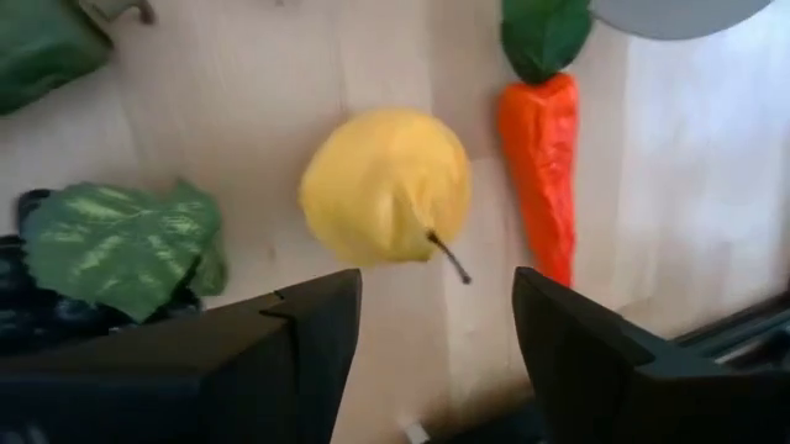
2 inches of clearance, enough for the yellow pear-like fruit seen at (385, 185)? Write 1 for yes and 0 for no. 0
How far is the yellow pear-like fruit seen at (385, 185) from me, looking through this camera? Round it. 0.15 metres
